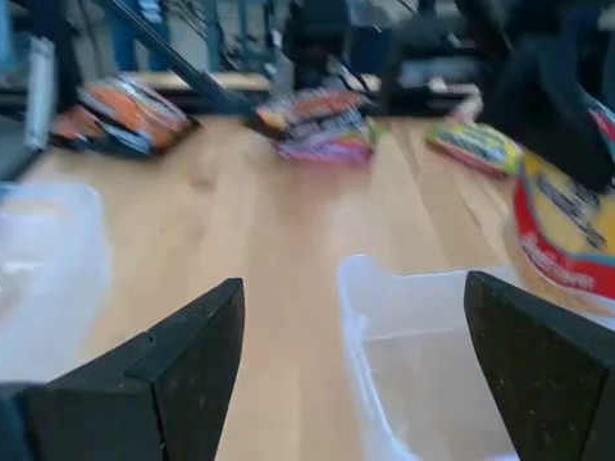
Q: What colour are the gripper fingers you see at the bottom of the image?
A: They are black.
Q: in the picture how much farther away the tub at (432, 365) is than point (536, 121)
A: 9.0 cm.
Q: Could you estimate how far point (308, 419) is from the camera?
A: 27.0 cm.
Q: What's the camera's distance to point (146, 324)?
A: 32.8 cm.
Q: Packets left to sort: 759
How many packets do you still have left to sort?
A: 759 packets
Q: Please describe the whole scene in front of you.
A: A light wooden table holds translucent plastic containers at the left and right, with several shiny, colourful packets towards the back and right side. Two dark gripper fingers reach in from the bottom corners, and dark equipment is visible in the blurred background.
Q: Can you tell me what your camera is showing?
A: I see a blurry view of a light wooden table with clear plastic containers and several colourful packets on it, with dark gripper fingers in the foreground.
